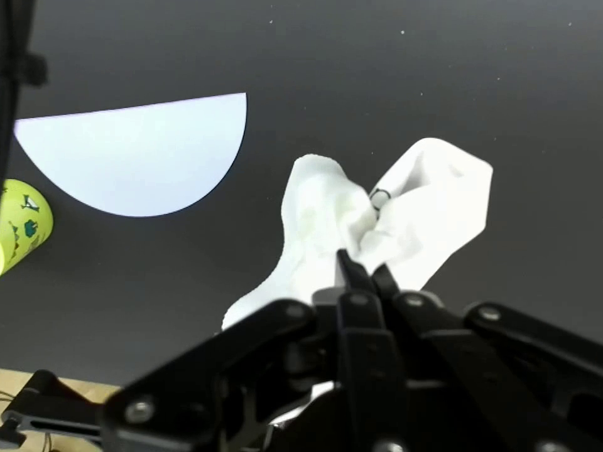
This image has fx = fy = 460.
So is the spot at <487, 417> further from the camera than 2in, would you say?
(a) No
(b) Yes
(b)
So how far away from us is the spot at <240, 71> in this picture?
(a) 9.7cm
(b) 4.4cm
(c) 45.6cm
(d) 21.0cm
(c)
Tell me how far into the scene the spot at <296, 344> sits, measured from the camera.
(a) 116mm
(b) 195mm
(a)
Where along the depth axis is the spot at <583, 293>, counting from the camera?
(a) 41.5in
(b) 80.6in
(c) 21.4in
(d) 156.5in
(c)
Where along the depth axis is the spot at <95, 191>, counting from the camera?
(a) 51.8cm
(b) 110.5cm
(a)
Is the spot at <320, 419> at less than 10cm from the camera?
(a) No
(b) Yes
(b)
